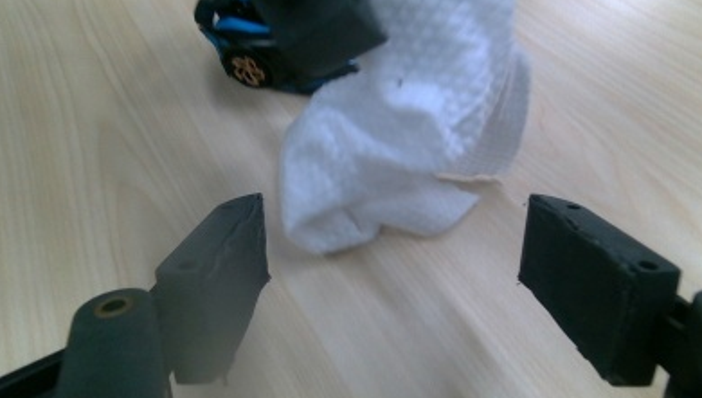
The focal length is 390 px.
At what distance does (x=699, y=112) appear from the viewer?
18.3 cm

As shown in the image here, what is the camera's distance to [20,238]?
156mm

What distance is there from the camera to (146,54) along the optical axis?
0.718 ft

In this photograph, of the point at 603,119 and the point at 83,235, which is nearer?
the point at 83,235

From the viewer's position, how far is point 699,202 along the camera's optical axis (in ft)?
0.51

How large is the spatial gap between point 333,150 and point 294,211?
0.03 m

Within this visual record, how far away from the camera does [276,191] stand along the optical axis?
16.4cm

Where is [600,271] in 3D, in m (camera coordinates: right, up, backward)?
(0.042, -0.012, -0.065)

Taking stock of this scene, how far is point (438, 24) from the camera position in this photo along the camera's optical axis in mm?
98

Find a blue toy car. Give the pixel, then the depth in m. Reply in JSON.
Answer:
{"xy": [240, 42], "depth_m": 0.179}

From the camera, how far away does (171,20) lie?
237 mm

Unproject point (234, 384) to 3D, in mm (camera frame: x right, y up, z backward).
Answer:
(-36, -58, -124)

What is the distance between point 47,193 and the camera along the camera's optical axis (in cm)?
16.8

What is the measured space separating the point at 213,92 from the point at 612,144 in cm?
19.3

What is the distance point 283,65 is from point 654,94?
184 millimetres

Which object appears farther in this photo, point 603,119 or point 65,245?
point 603,119

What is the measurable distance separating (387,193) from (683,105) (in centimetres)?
16.6

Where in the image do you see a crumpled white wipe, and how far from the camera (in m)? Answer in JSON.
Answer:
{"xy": [411, 114], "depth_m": 0.106}

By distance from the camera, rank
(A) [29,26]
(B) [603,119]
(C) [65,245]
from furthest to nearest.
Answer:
1. (A) [29,26]
2. (B) [603,119]
3. (C) [65,245]
